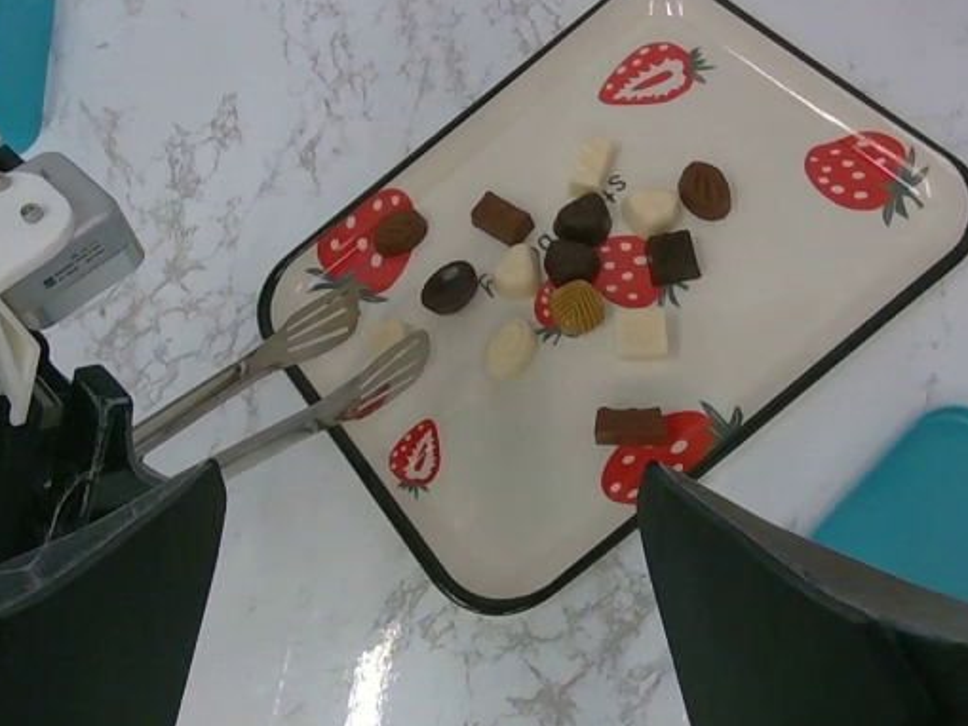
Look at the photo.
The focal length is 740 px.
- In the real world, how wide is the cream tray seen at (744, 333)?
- 35.4 cm
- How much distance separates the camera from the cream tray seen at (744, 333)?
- 40.0 cm
